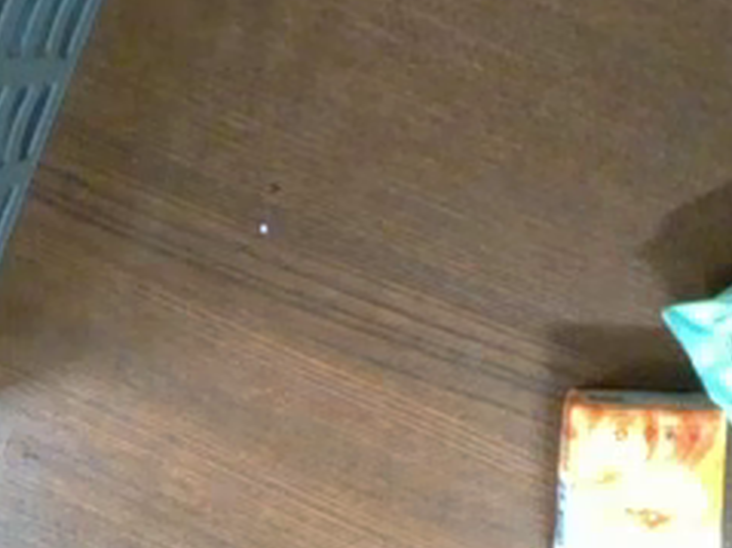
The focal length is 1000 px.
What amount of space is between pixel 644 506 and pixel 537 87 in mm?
152

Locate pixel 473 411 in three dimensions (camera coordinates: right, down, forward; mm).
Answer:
(40, 51, 375)

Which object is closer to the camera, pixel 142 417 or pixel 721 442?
pixel 721 442

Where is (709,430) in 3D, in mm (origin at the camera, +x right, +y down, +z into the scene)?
(118, 53, 341)

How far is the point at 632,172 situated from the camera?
1.169 feet

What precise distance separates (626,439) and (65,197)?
22.4 centimetres

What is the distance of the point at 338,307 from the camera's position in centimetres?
37.5

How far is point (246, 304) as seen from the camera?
0.378 meters

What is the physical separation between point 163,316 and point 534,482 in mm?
153

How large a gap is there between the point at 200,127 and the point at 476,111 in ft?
0.336

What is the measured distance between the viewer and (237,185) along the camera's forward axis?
0.372 meters

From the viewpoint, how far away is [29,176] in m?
0.369

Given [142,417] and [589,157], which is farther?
[142,417]

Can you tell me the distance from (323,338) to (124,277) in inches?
3.14

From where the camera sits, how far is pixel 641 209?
35.8 cm

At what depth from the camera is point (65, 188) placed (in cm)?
37.9

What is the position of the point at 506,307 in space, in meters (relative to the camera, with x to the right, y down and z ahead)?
(0.052, 0.012, 0.368)

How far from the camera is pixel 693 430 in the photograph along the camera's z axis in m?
0.341

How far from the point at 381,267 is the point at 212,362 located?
7.4cm

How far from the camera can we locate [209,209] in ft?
1.229

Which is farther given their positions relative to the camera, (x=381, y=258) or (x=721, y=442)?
(x=381, y=258)
